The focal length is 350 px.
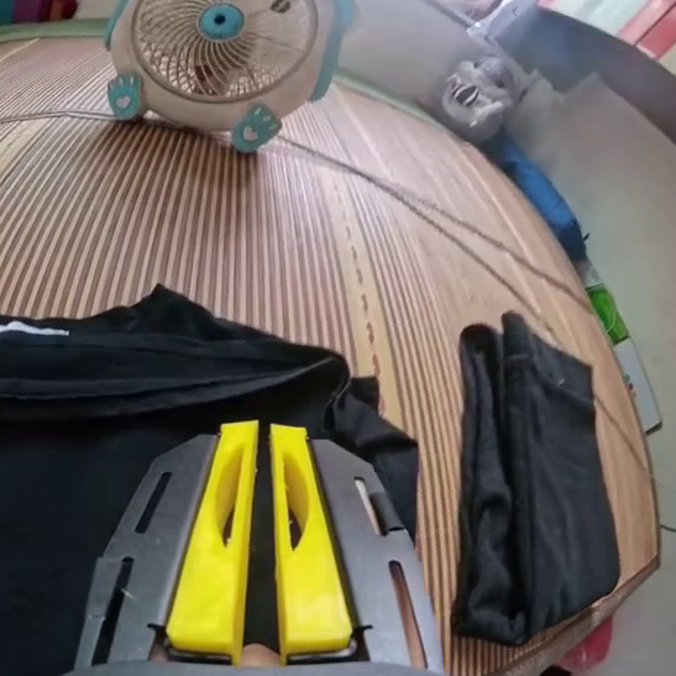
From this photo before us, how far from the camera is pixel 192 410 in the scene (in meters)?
0.262

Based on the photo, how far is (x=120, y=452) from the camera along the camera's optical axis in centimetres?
22.2

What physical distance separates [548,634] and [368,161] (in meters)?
0.934

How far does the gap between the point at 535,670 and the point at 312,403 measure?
0.497m

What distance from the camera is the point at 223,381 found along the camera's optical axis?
285mm

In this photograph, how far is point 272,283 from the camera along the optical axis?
0.401 metres

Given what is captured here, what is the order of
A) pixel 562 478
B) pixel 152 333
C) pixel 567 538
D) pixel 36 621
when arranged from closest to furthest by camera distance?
pixel 36 621 → pixel 152 333 → pixel 567 538 → pixel 562 478

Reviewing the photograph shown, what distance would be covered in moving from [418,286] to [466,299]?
0.367 ft

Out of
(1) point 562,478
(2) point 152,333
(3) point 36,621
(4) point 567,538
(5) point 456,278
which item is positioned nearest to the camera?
(3) point 36,621

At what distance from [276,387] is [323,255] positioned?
23.3 centimetres

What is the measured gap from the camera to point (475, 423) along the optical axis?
0.420m

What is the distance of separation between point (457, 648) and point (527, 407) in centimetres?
30.3

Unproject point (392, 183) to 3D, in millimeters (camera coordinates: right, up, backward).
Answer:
(123, 334, -735)

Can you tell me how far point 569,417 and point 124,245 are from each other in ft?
2.208

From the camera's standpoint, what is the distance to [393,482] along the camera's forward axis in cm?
29.6

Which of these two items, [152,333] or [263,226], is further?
[263,226]

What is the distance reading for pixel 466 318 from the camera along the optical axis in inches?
22.03

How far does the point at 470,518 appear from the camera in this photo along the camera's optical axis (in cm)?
34.1

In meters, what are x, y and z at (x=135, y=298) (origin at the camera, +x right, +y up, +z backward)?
(-0.195, 0.049, -0.308)

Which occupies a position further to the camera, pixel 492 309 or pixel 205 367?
pixel 492 309

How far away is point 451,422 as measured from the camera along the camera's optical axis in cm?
42.0

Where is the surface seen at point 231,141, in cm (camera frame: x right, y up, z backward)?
(-16.8, 36.0, -56.6)

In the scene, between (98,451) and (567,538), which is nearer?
(98,451)
